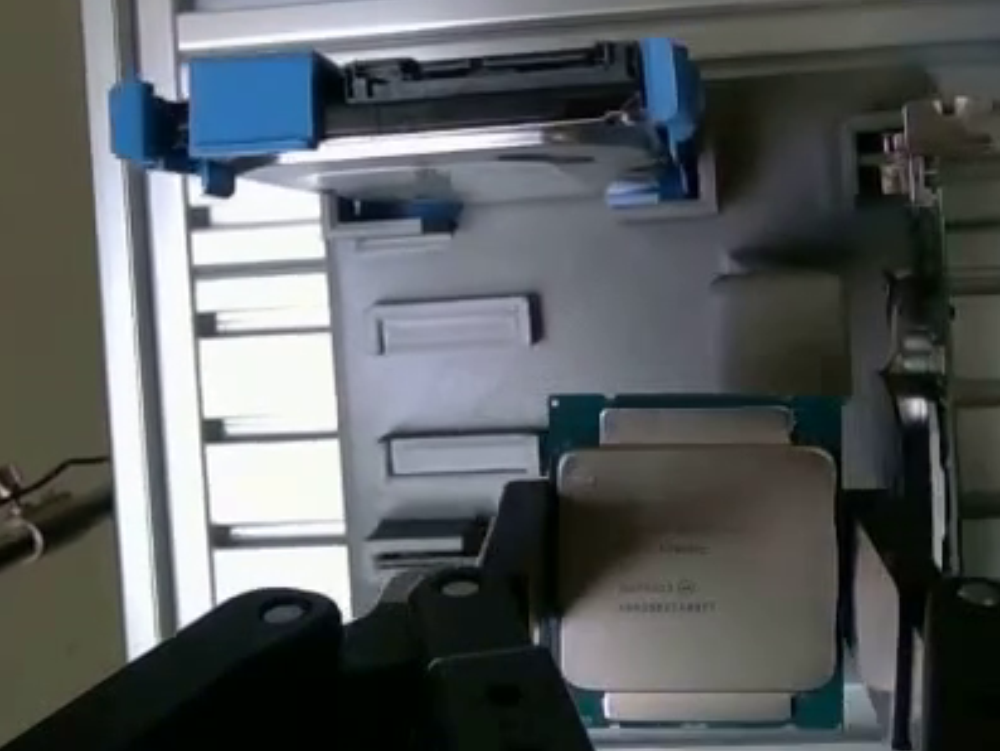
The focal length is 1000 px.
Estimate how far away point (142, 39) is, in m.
0.367
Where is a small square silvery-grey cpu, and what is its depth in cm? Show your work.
Pixel: (696, 550)
Edges: (697, 447), (697, 691)
Span in the image = 691 - 447 = 244 px
Real span ≈ 3.3 cm
Distance from the camera = focal length · real span / span in the image = 1000 · 3.3 / 244 = 13.5 cm
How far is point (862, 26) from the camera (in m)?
0.344
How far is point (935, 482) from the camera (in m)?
0.265
